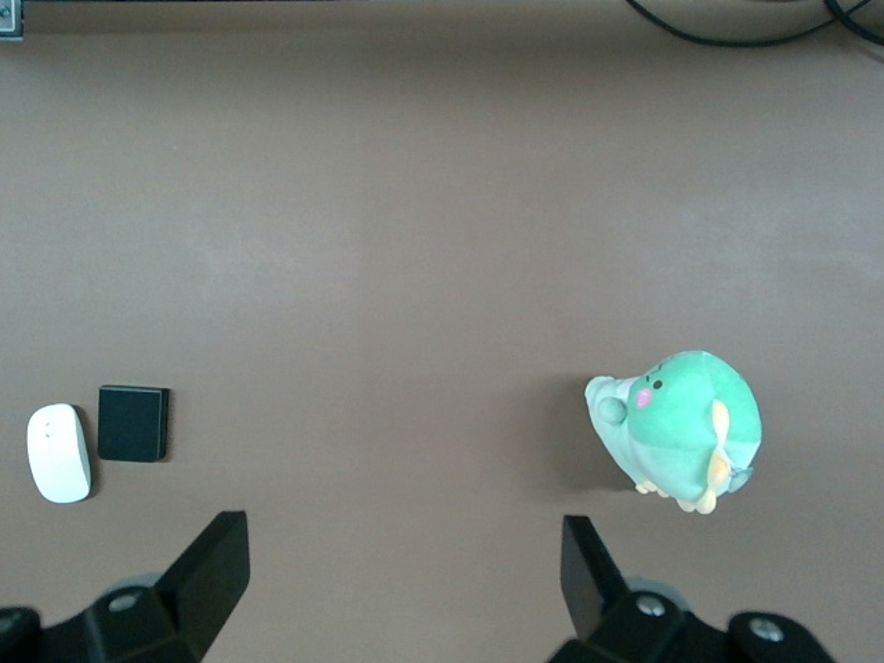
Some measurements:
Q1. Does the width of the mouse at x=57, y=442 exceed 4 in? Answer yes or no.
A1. no

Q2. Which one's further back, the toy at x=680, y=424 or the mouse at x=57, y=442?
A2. I think the mouse.

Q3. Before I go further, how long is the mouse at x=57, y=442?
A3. Looks like 4.4 in.

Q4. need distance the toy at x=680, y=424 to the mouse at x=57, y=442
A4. 25.5 in

